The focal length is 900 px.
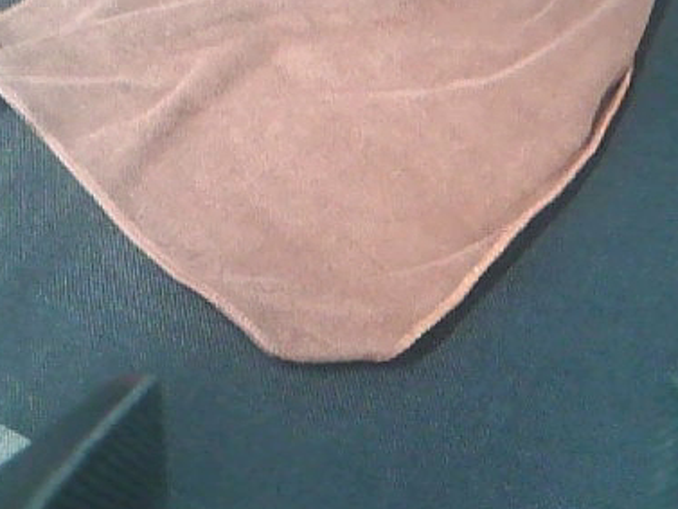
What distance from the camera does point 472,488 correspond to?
0.344m

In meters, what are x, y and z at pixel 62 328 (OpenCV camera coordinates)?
(-0.116, 0.031, 0.394)

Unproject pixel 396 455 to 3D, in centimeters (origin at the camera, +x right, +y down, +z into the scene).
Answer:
(2.3, 7.8, 35.3)

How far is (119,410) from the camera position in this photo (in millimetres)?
105

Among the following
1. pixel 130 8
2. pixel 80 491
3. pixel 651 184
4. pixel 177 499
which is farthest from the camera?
pixel 130 8

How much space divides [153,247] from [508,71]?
0.196m

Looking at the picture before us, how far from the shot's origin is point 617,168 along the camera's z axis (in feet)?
1.365

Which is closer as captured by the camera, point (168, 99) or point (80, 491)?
point (80, 491)

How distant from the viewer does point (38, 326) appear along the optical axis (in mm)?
396

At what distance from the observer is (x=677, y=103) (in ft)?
1.424

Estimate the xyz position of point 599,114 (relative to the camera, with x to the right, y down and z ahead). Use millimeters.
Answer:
(129, -69, 435)

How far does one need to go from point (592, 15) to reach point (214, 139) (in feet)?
0.689

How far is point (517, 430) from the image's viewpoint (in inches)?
13.95

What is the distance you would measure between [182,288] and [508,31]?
0.217 metres

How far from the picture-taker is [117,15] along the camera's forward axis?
0.491 m

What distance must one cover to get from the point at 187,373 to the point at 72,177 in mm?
121

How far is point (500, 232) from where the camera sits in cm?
39.8

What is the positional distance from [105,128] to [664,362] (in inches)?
11.10

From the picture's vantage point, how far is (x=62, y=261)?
41.1cm

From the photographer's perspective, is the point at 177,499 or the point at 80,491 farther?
the point at 177,499

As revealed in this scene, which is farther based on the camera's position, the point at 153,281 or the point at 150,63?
the point at 150,63

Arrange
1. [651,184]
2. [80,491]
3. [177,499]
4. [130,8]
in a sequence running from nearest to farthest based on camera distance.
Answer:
[80,491], [177,499], [651,184], [130,8]

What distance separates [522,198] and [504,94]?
65 millimetres
